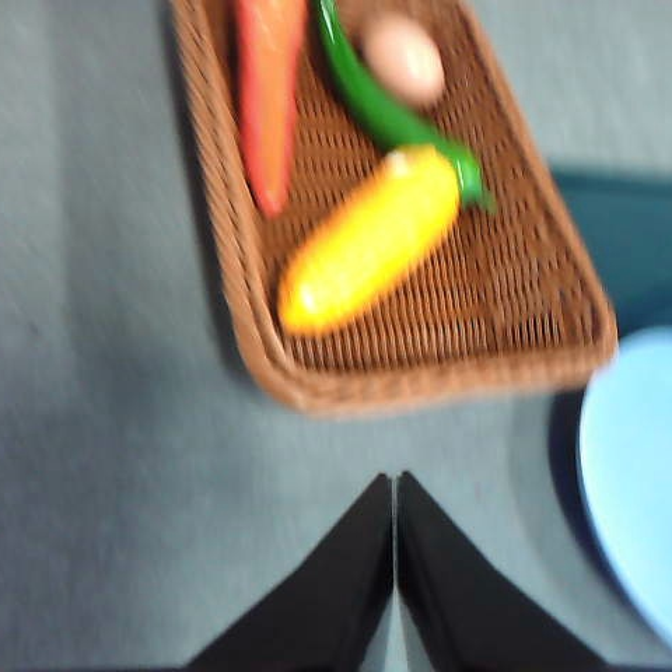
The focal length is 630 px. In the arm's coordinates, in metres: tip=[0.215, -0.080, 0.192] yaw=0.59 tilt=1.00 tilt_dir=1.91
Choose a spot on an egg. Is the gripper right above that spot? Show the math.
Egg: at (405, 58)
Going straight down, the gripper lands at: (247, 637)
Offset right in the image ~ 0.046 m
Offset up in the image ~ 0.324 m
Image right, in the arm's axes = (cos(yaw), sin(yaw)) = (cos(0.59), sin(0.59)) = (0.831, 0.556)
Image up, in the arm's axes = (-sin(yaw), cos(yaw)) = (-0.556, 0.831)
Move = offset right * image right + offset up * image up = 0.046 * (0.831, 0.556) + 0.324 * (-0.556, 0.831) = (-0.142, 0.295) m
New position = tip + move = (0.215, -0.080) + (-0.142, 0.295) = (0.073, 0.215) m
Length of the move = sqrt((-0.142)**2 + 0.295**2) = 0.327 m
Lined up (within 0.02 m)? 0.327 >= 0.02, so no
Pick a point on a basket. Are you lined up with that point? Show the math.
Basket: at (399, 385)
Going straight down, the gripper lands at: (247, 637)
Offset right in the image ~ 0.040 m
Offset up in the image ~ 0.087 m
Image right, in the arm's axes = (cos(yaw), sin(yaw)) = (cos(0.59), sin(0.59)) = (0.831, 0.556)
Image up, in the arm's axes = (-sin(yaw), cos(yaw)) = (-0.556, 0.831)
Move = offset right * image right + offset up * image up = 0.040 * (0.831, 0.556) + 0.087 * (-0.556, 0.831) = (-0.015, 0.095) m
New position = tip + move = (0.215, -0.080) + (-0.015, 0.095) = (0.200, 0.015) m
Length of the move = sqrt((-0.015)**2 + 0.095**2) = 0.096 m
Lined up (within 0.02 m)? 0.096 >= 0.02, so no
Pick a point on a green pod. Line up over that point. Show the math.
Green pod: at (378, 107)
Going straight down, the gripper lands at: (247, 637)
Offset right in the image ~ 0.034 m
Offset up in the image ~ 0.286 m
Image right, in the arm's axes = (cos(yaw), sin(yaw)) = (cos(0.59), sin(0.59)) = (0.831, 0.556)
Image up, in the arm's axes = (-sin(yaw), cos(yaw)) = (-0.556, 0.831)
Move = offset right * image right + offset up * image up = 0.034 * (0.831, 0.556) + 0.286 * (-0.556, 0.831) = (-0.131, 0.257) m
New position = tip + move = (0.215, -0.080) + (-0.131, 0.257) = (0.084, 0.177) m
Length of the move = sqrt((-0.131)**2 + 0.257**2) = 0.288 m
Lined up before the move (within 0.02 m)? 0.288 >= 0.02, so no
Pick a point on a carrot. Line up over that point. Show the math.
Carrot: at (270, 84)
Going straight down, the gripper lands at: (247, 637)
Offset right in the image ~ -0.031 m (measured parallel to the ground, though from here the point appears right of the landing spot)
Offset up in the image ~ 0.258 m
Image right, in the arm's axes = (cos(yaw), sin(yaw)) = (cos(0.59), sin(0.59)) = (0.831, 0.556)
Image up, in the arm's axes = (-sin(yaw), cos(yaw)) = (-0.556, 0.831)
Move = offset right * image right + offset up * image up = -0.031 * (0.831, 0.556) + 0.258 * (-0.556, 0.831) = (-0.169, 0.197) m
New position = tip + move = (0.215, -0.080) + (-0.169, 0.197) = (0.046, 0.117) m
Length of the move = sqrt((-0.169)**2 + 0.197**2) = 0.260 m
Lined up before the move (within 0.02 m)? 0.260 >= 0.02, so no
